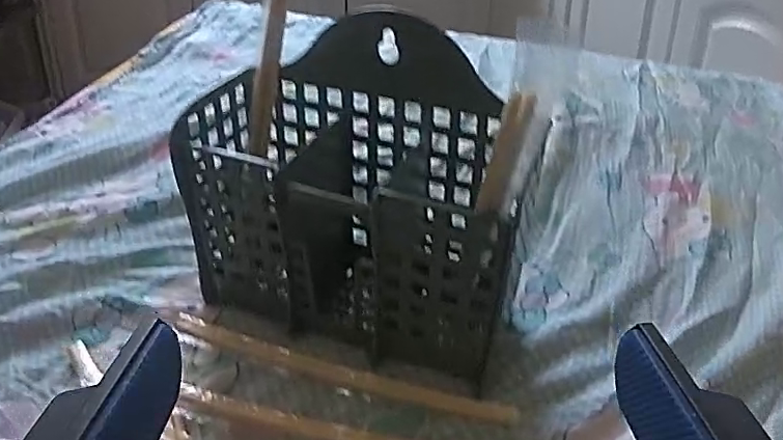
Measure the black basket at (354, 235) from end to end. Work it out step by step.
Physical span ≈ 17.1 cm
Edge pixels: (314, 330), (378, 11)
Apparent span = √((378 - 314)² + (330 - 11)²) = 325 px
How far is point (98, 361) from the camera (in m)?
0.310
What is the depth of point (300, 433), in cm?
27.9
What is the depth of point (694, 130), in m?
0.544
